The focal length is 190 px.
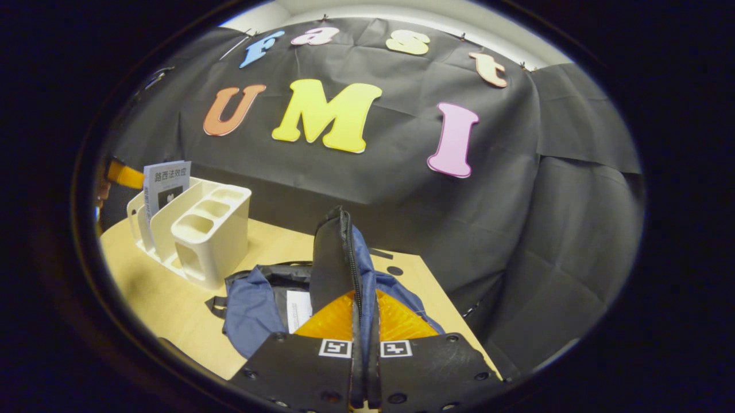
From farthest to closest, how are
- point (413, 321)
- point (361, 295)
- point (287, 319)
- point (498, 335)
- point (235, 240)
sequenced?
point (498, 335) > point (235, 240) > point (287, 319) > point (361, 295) > point (413, 321)

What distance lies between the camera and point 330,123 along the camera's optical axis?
0.55m

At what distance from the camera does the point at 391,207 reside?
630 millimetres

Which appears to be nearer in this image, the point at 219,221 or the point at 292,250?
the point at 219,221

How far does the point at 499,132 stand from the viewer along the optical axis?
0.48 m

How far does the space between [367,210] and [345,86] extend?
53.0cm

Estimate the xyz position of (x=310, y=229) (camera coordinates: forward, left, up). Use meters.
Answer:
(0.686, 0.191, -0.022)

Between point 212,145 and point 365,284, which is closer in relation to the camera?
point 365,284

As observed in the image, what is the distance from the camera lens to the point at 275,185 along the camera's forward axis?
0.62 meters

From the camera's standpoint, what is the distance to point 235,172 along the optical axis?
1.984 ft

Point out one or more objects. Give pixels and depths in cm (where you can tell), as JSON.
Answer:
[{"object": "white book", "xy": [299, 310], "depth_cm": 30.4}, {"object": "bag", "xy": [252, 304], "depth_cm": 27.6}, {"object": "table", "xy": [166, 292]}, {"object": "shelf", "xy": [209, 229]}]

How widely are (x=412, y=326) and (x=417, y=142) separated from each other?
0.60 meters

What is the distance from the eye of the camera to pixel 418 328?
8.2 centimetres

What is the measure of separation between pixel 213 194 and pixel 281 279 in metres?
0.29

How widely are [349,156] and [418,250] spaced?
45.9 cm

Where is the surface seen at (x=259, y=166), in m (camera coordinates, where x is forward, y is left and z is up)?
(0.604, 0.388, 0.244)

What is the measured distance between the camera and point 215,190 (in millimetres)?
366

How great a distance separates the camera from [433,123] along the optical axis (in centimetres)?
51.7
